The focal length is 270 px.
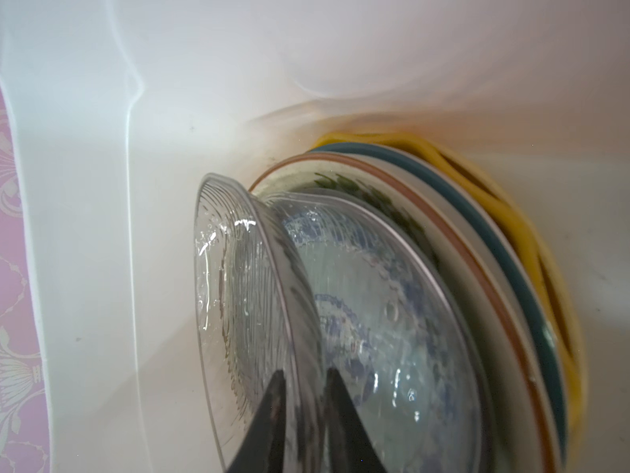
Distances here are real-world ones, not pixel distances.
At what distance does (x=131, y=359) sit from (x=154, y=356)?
0.014 metres

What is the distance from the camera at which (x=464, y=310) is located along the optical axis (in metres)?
0.082

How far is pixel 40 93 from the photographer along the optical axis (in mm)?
119

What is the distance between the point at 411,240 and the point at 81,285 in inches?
7.66

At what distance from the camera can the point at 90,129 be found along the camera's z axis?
137 millimetres

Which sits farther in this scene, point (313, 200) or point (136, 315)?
point (136, 315)

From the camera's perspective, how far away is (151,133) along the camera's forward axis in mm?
151

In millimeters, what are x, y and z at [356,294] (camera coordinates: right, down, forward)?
(19, 25, 125)

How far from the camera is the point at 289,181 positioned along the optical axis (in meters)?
0.128

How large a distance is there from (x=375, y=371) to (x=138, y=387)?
0.575ft

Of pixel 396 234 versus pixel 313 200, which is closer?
pixel 396 234

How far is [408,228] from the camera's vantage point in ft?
0.300

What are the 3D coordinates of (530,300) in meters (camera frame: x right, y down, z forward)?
(0.059, 0.017, 0.077)

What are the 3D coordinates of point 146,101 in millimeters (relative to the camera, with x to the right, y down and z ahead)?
(-93, -69, 141)

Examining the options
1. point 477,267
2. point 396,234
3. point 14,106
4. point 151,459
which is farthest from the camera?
point 151,459

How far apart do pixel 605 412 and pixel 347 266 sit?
106 mm

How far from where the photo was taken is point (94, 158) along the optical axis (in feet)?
0.479

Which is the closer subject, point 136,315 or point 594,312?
point 594,312

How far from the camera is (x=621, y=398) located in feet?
0.334

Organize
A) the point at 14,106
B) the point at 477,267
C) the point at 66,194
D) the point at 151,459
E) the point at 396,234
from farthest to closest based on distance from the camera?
the point at 151,459
the point at 66,194
the point at 14,106
the point at 396,234
the point at 477,267

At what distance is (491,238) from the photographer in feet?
0.266

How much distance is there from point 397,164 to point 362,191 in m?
0.016

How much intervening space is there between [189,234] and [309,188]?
11.2 centimetres
